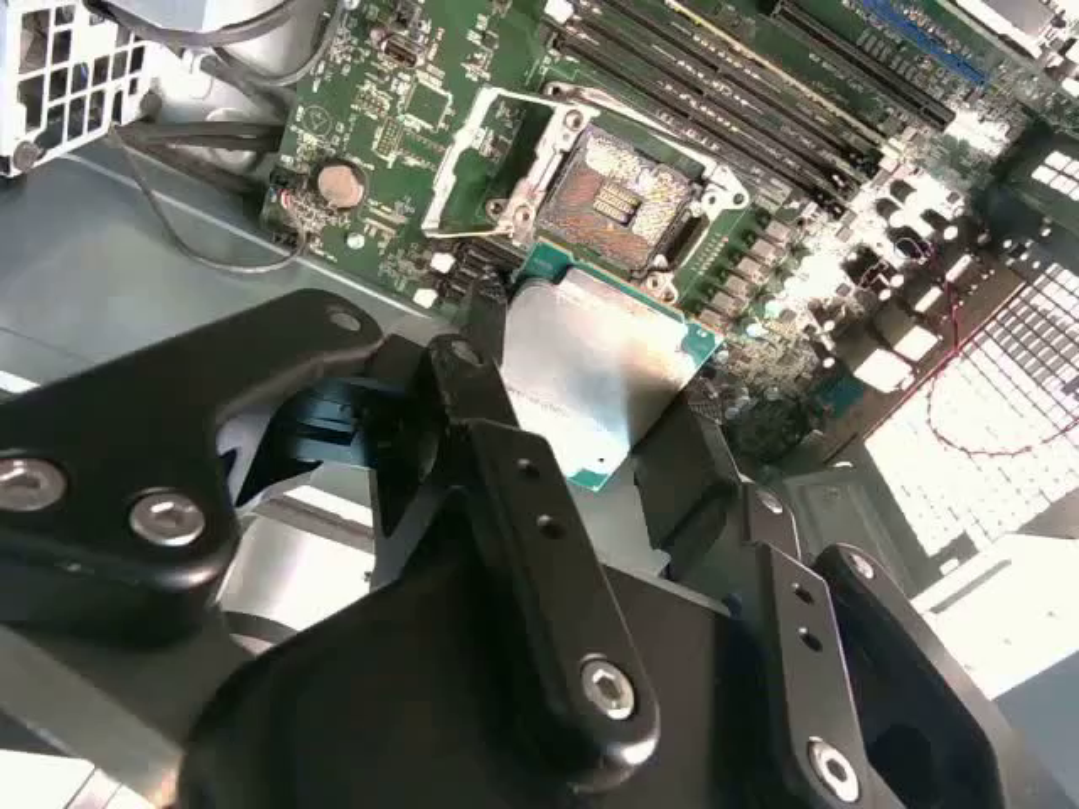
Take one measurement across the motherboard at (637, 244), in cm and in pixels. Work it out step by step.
True size ≈ 31.2 cm
Edge pixels: (309, 244), (982, 244)
Size in pixels = 982 - 309 = 673 px
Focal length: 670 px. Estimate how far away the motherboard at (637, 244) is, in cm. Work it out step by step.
Distance from the camera = focal length · true size / size in pixels = 670 · 31.2 / 673 = 31.1 cm
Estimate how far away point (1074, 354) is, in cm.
25.5
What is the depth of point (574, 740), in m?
0.059
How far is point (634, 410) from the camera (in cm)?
15.9
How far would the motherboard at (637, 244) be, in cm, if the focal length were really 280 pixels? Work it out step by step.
Distance from the camera = focal length · true size / size in pixels = 280 · 31.2 / 673 = 13.0 cm
